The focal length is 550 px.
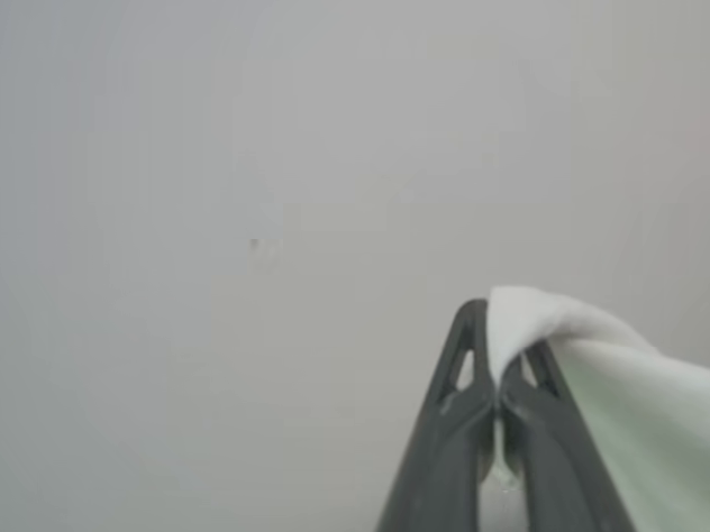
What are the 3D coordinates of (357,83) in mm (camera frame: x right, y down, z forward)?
(1, -116, 356)

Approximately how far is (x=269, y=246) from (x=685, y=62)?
1.044 ft

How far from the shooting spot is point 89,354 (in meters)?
0.46

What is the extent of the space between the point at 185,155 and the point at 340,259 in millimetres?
120

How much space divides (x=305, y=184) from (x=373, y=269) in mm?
80

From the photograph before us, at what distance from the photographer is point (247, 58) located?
0.35m

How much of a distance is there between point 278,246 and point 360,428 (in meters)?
0.18

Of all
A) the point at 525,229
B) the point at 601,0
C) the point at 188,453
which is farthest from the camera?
the point at 188,453

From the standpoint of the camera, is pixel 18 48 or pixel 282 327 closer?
pixel 18 48

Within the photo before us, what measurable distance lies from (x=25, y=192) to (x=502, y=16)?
32.1 centimetres

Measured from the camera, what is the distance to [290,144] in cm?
37.7

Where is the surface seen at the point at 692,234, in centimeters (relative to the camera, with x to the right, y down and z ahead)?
(26.6, -2.4, 39.4)

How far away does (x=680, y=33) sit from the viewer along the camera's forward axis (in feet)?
1.07

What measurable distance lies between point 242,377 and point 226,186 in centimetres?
15.8

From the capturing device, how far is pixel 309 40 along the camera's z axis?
13.64 inches

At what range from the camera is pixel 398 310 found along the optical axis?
1.423 feet

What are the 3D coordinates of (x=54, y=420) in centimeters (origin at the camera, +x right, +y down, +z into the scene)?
(-21.6, 11.3, 47.3)

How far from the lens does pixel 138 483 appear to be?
19.77 inches

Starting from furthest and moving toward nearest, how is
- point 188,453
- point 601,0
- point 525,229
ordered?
point 188,453 > point 525,229 > point 601,0

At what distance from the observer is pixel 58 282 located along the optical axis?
0.43m

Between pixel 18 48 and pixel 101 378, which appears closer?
pixel 18 48

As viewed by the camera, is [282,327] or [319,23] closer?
[319,23]

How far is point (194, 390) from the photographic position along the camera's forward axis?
1.553ft
